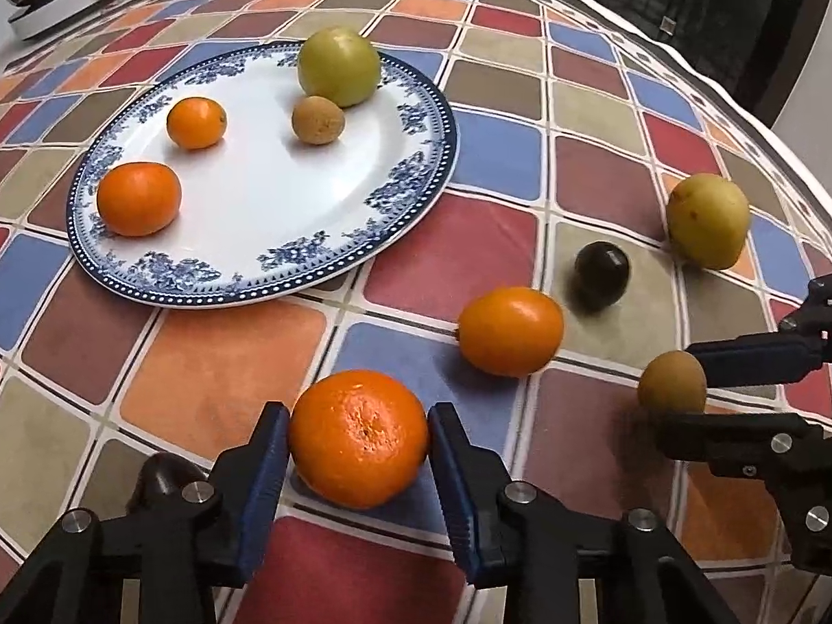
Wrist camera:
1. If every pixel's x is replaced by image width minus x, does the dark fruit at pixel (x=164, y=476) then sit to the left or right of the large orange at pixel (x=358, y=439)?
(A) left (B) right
B
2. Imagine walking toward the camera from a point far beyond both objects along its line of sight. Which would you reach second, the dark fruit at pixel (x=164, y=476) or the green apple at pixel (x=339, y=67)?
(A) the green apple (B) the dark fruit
B
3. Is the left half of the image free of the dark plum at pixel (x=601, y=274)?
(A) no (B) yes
B
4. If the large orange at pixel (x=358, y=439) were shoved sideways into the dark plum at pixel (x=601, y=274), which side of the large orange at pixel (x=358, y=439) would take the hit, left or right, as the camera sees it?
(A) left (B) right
B
